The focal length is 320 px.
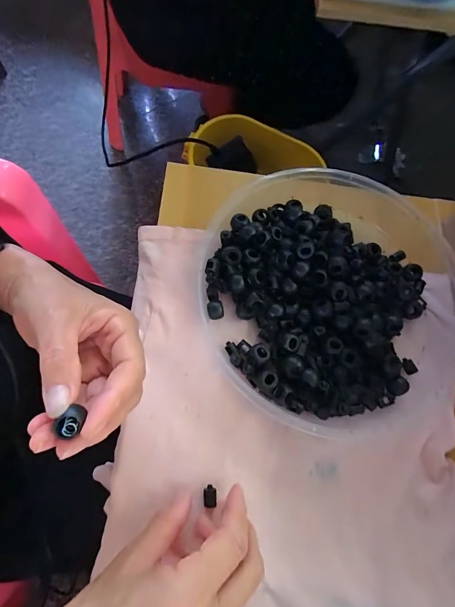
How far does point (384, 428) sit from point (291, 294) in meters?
0.134

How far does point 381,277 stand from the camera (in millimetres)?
311

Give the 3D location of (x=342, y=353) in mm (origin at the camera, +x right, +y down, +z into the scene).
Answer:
(95, 41, 276)

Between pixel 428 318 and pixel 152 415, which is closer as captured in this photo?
pixel 152 415

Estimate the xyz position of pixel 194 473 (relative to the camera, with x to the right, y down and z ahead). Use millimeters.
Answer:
(-26, 131, 249)

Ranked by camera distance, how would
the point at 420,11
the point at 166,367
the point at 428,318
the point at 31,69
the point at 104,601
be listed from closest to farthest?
the point at 104,601 → the point at 166,367 → the point at 428,318 → the point at 420,11 → the point at 31,69

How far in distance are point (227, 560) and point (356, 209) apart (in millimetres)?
318

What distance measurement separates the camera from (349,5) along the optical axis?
0.458 meters

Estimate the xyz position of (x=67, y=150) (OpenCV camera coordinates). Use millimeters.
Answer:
(-463, -441, 920)

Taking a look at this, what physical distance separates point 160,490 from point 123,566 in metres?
0.062

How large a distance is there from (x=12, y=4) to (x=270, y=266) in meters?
1.814

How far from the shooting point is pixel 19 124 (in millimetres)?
911

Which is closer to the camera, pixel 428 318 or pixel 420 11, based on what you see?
pixel 428 318

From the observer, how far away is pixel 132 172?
3.058 feet

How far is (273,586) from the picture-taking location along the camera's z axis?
0.233 metres

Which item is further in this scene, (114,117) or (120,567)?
(114,117)

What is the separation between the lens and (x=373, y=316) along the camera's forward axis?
0.941 ft

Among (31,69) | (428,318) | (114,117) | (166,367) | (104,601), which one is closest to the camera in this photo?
(104,601)

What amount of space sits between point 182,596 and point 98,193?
936 mm

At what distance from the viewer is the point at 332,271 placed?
0.948ft

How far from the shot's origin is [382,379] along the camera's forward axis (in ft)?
0.925

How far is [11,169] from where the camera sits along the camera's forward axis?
0.361m

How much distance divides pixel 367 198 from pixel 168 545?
33.4cm
